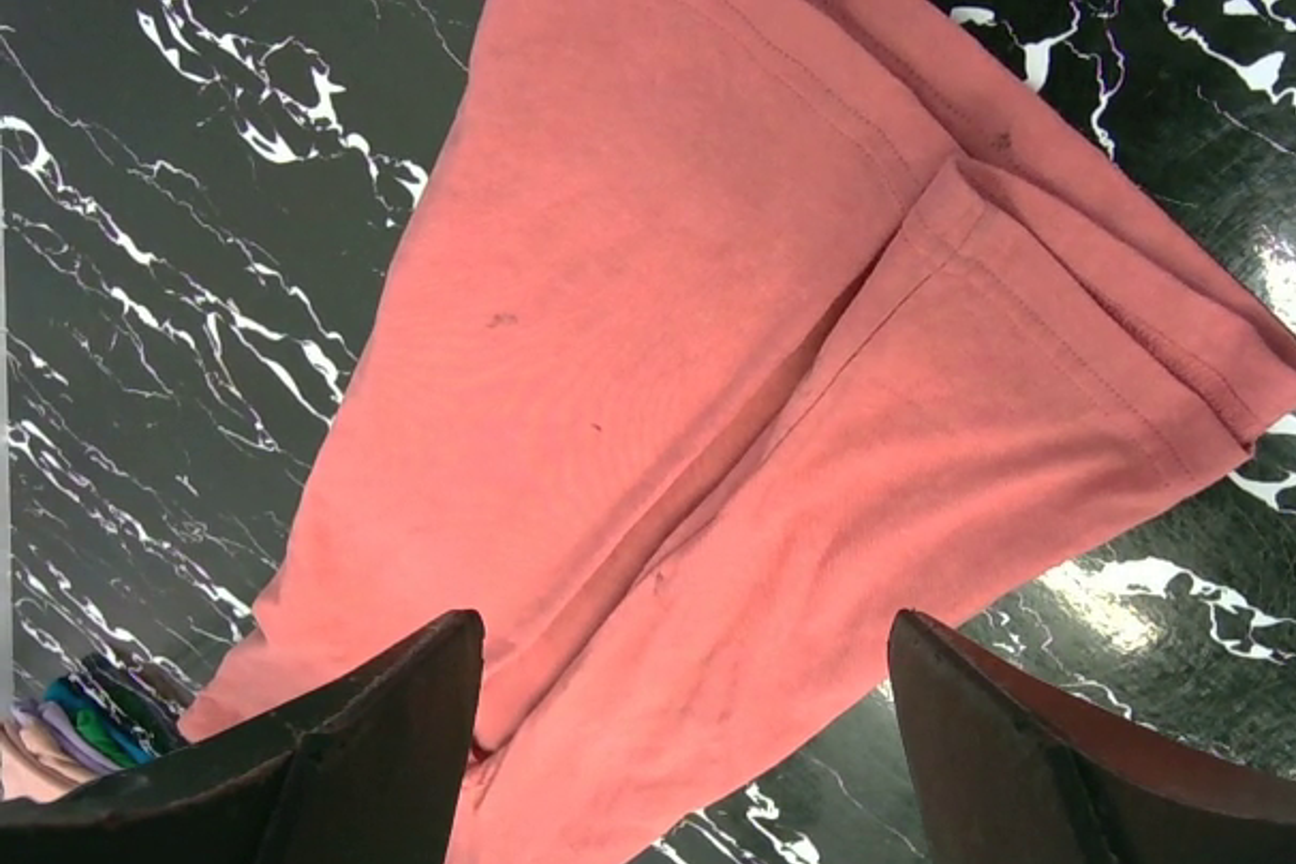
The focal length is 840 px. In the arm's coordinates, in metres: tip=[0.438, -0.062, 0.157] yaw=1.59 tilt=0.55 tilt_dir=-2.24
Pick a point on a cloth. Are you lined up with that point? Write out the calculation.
Cloth: at (781, 338)
Spot straight below the gripper: (883, 372)
Gap right in the image ≈ -0.034 m
Gap up in the image ≈ 0.006 m
Image right, in the arm's axes = (cos(yaw), sin(yaw)) = (cos(1.59), sin(1.59)) = (-0.019, 1.000)
Image up, in the arm's axes = (-sin(yaw), cos(yaw)) = (-1.000, -0.019)
Move = gap right × image right + gap up × image up = -0.034 × (-0.019, 1.000) + 0.006 × (-1.000, -0.019) = (-0.005, -0.034) m
New position = tip + move = (0.438, -0.062) + (-0.005, -0.034) = (0.433, -0.096) m
Length of the move = √((-0.005)² + (-0.034)²) = 0.034 m
Lined up (within 0.02 m)? 0.034 ≥ 0.02, so no
